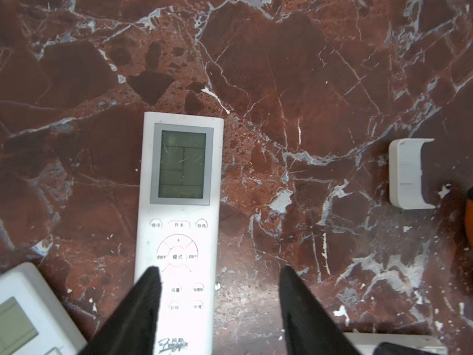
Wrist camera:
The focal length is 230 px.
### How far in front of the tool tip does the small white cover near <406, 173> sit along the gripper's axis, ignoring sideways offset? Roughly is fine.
10 centimeters

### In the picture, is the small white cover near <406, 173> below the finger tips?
no

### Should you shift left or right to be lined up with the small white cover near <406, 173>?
right

